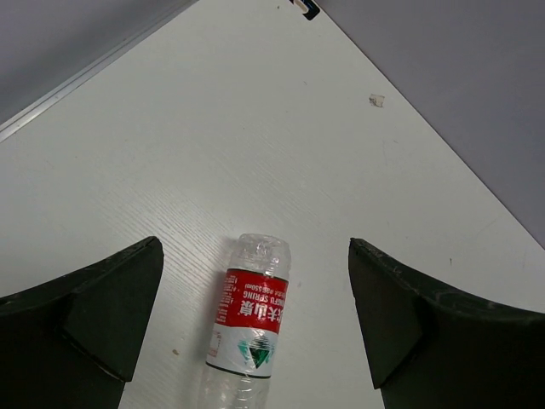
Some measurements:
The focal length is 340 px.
<question>Pixel (391, 270) — depth in inches? Tell me briefly.</question>
<answer>Depth: 4.0 inches.</answer>
<question>Pixel (436, 317) — depth in inches? Tell me briefly.</question>
<answer>Depth: 2.8 inches.</answer>
<question>Pixel (466, 361) — depth in inches? Tell me briefly.</question>
<answer>Depth: 2.4 inches.</answer>
<question>Pixel (87, 325) — depth in inches? Tell me briefly.</question>
<answer>Depth: 3.4 inches.</answer>
<question>Pixel (477, 18) — depth in inches? Tell me briefly.</question>
<answer>Depth: 15.6 inches.</answer>
<question>Pixel (442, 214) — depth in inches? Tell me briefly.</question>
<answer>Depth: 19.9 inches.</answer>
<question>Tell me the distance from the viewpoint to pixel (28, 220). [inches] Tell me briefly.</question>
<answer>Depth: 11.7 inches.</answer>
